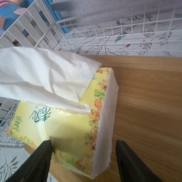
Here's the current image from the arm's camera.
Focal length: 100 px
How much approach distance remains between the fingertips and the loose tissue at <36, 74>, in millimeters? 40mm
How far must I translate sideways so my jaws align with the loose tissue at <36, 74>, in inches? left by 2.0in
